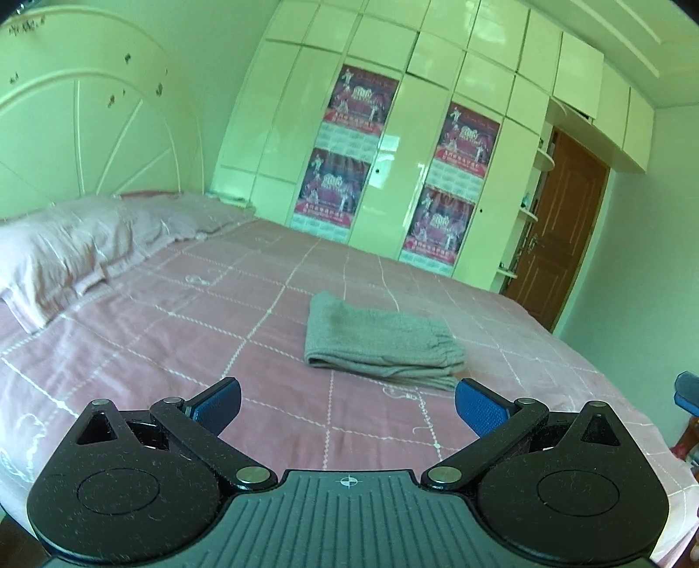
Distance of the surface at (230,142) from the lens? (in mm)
About 1876 millimeters.
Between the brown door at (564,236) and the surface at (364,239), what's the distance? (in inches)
About 78.6 inches.
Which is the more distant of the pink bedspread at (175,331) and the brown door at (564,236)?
The brown door.
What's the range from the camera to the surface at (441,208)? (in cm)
About 208.7 centimeters.
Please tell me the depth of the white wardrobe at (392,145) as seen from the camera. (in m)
About 1.934 meters.
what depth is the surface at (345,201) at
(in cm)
About 205.3 centimeters.
